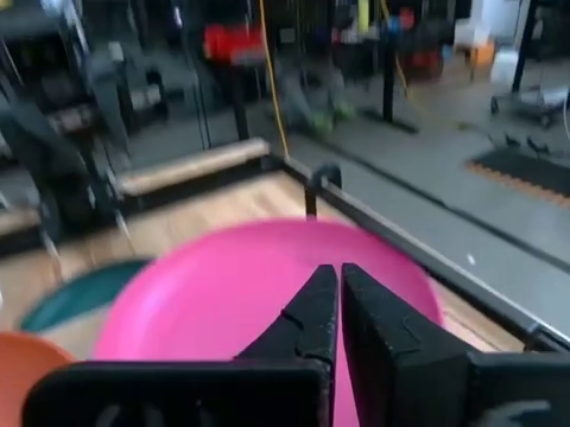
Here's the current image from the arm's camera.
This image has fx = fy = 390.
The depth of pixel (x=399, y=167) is 2.8 metres.
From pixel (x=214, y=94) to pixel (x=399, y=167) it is 1.8 metres.
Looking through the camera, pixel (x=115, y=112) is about 0.3 metres away.
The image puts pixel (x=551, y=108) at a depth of 3.1 metres.
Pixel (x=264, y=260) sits 0.3 metres from the camera.
